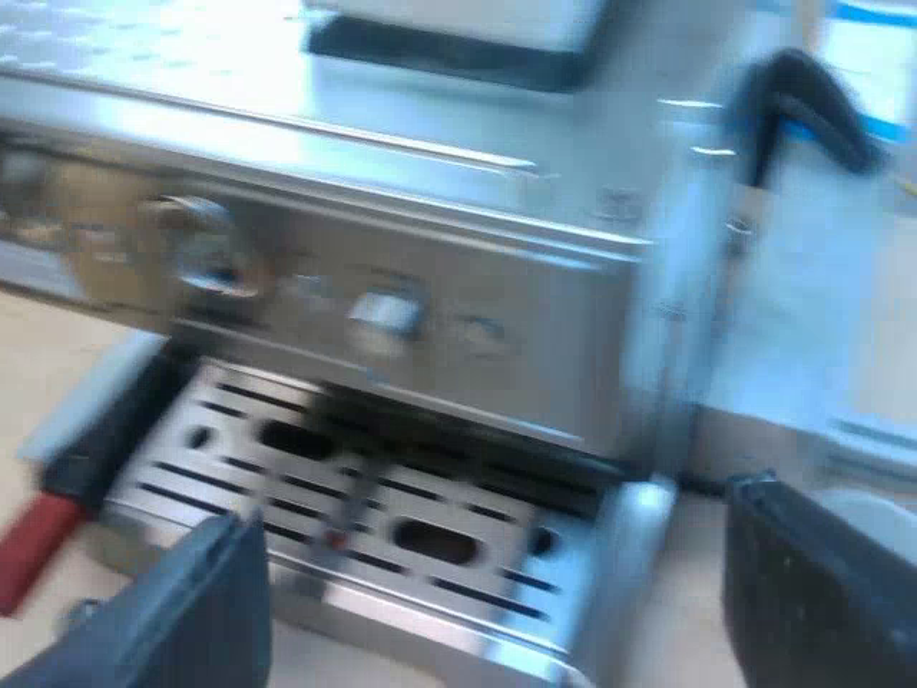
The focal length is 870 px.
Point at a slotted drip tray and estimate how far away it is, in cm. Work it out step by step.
Pixel: (431, 515)
Opposite edges: (155, 427), (588, 560)
Size in the image = √((588 − 155)² + (560 − 427)²) = 453 px
Actual size ≈ 27.5 cm
Distance = focal length × actual size ÷ size in the image = 870 × 27.5 ÷ 453 = 52.8 cm
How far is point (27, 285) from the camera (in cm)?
36.6
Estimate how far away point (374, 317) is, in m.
0.279
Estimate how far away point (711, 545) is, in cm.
52.9
